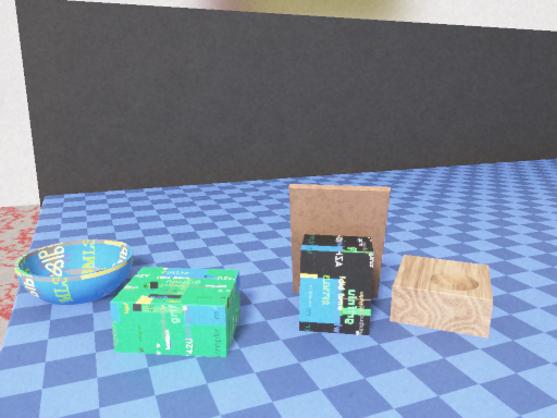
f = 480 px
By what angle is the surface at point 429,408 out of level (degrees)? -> 0 deg
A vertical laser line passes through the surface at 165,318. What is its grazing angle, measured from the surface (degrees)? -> 0 deg
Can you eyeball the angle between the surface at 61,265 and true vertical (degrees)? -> 34 deg
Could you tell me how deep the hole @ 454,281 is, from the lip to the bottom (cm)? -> 0.8 centimetres
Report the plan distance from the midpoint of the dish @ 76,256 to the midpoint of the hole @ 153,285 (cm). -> 9.5 centimetres
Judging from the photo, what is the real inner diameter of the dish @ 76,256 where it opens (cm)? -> 7.5 centimetres
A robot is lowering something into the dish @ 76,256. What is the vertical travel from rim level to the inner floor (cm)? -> 2.4 centimetres
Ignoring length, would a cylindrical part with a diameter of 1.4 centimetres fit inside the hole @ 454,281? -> yes
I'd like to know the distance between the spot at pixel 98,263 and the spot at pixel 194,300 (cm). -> 15.2 centimetres
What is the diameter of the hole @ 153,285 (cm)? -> 1.2 centimetres
